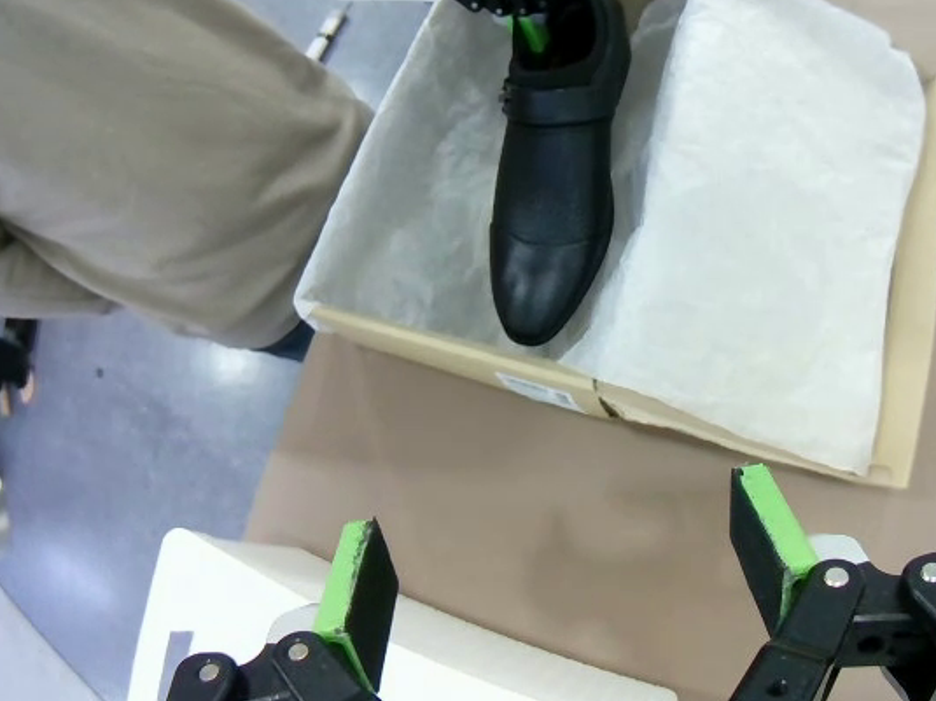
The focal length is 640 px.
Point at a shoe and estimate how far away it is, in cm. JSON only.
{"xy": [551, 215], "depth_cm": 40.5}
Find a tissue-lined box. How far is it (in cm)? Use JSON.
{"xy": [536, 378], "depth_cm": 35.5}
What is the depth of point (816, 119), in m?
0.41
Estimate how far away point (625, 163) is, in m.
0.45
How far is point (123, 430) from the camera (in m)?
1.87
